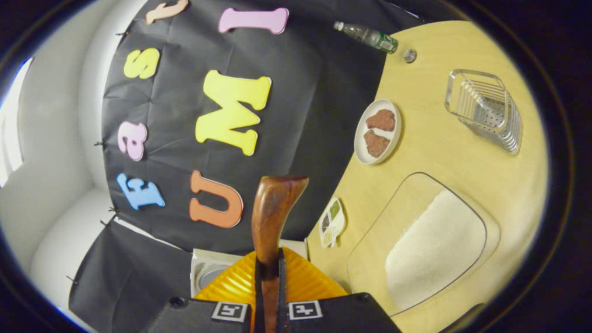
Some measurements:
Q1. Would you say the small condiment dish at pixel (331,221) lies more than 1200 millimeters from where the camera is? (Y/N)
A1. N

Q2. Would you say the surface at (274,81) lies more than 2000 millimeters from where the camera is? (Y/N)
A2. N

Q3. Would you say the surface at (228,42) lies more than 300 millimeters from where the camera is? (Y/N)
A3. Y

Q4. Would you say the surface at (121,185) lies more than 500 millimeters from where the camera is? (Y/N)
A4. Y

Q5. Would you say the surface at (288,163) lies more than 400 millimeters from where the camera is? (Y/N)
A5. Y

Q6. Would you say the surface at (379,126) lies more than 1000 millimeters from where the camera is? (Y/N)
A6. N

